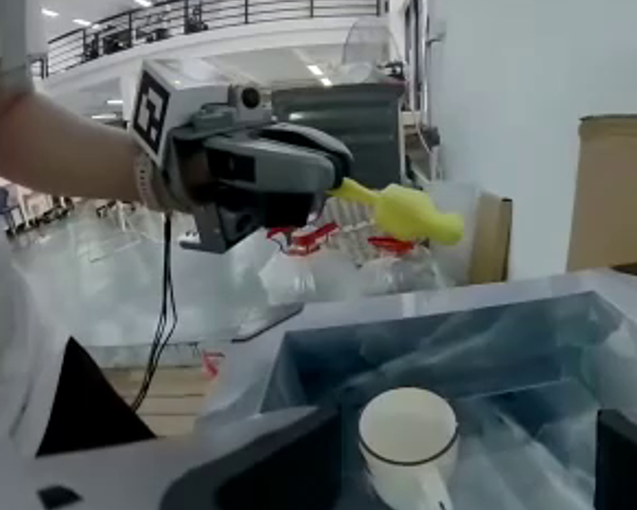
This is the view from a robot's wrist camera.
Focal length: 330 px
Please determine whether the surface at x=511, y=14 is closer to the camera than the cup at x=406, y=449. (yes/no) No.
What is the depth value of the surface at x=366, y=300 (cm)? 35.8cm, roughly.
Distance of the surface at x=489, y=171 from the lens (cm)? Maybe 98.2cm.
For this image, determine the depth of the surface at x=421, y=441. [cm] It's roughly 21.2cm from the lens.
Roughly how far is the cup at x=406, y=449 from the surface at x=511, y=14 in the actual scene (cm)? About 101.7cm.
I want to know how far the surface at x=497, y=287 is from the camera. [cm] 32.7cm from the camera.
